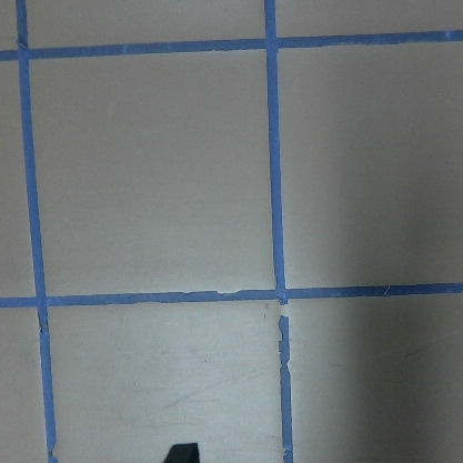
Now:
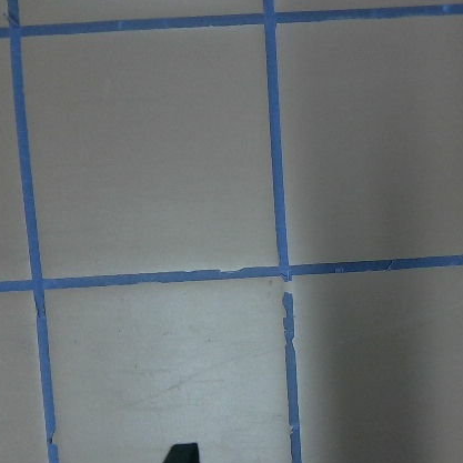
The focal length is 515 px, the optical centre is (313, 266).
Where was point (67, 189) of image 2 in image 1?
[70, 209]
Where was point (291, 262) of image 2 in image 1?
[288, 286]
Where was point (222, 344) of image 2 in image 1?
[218, 365]
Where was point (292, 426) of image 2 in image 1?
[285, 448]
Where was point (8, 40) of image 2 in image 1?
[17, 62]
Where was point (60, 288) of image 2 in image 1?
[63, 305]
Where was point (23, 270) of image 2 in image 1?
[28, 287]
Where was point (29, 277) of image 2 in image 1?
[33, 293]
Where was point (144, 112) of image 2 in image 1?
[147, 135]
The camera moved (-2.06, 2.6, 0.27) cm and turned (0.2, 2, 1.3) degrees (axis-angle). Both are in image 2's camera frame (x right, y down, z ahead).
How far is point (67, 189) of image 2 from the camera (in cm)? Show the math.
In image 1: (70, 209)
Lens distortion: small
Corrected for the turn = (70, 209) rotated by (-0.2, -2, -1.3) degrees = (46, 216)
Shift in y = 216 - 189 = 27 px
Pixels from centre = 216 - 266 = -50 px
Depth = (focal length * move down - pixels from centre * move ahead) / shift = (515 * 2.6 - (-50) * 0.27) / 27 = (1339 - (-13.5)) / 27 = 1352.5 / 27 = 50.1 cm
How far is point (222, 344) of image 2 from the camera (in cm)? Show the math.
In image 1: (218, 365)
Lens distortion: small
Corrected for the turn = (218, 365) rotated by (-0.2, -2, -1.3) degrees = (202, 370)
Shift in y = 370 - 344 = 26 px
Pixels from centre = 370 - 266 = 104 px
Depth = (focal length * move down - pixels from centre * move ahead) / shift = (515 * 2.6 - 104 * 0.27) / 26 = (1339 - 28.08) / 26 = 1310.92 / 26 = 50.4 cm
